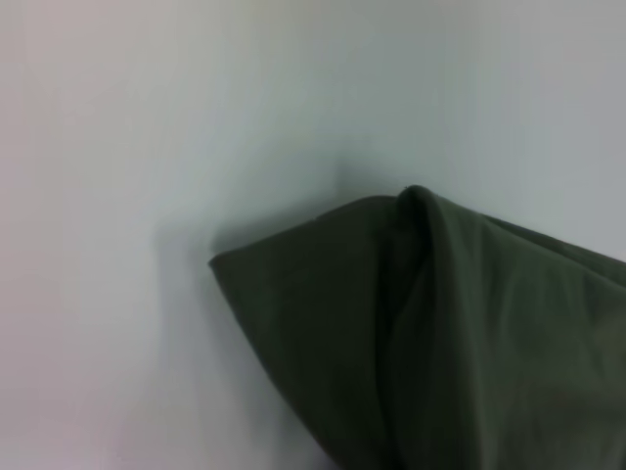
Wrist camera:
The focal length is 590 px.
The surface at [561, 17] lies at roughly 33.2 cm from the camera.
The z-distance from the camera to the surface at [618, 101] is 36.3 cm.
From the lens, the surface at [610, 35] is about 35.8 cm away.
The direct distance between the surface at [561, 17] and the surface at [610, 35] works out to 4.8 cm.
